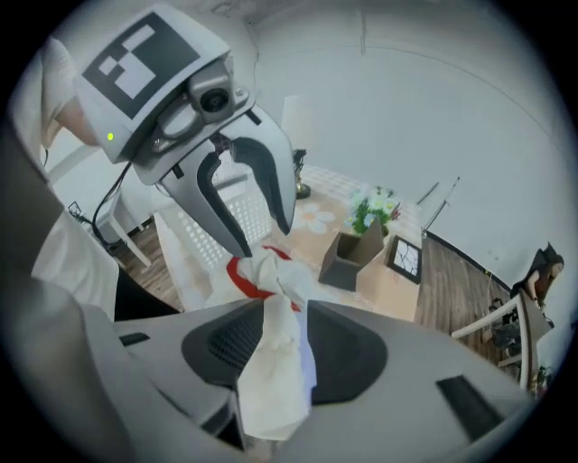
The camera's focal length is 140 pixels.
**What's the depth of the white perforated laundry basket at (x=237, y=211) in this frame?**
About 277 mm

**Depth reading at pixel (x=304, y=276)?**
About 303 mm

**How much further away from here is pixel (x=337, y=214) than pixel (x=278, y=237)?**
About 80 mm

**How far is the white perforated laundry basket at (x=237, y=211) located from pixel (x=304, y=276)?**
About 209 mm

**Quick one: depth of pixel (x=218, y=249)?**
About 277 mm

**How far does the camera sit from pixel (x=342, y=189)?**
About 641 mm

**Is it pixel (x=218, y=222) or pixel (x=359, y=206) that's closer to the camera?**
Pixel (x=218, y=222)

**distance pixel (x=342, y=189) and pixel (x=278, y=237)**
About 444 mm

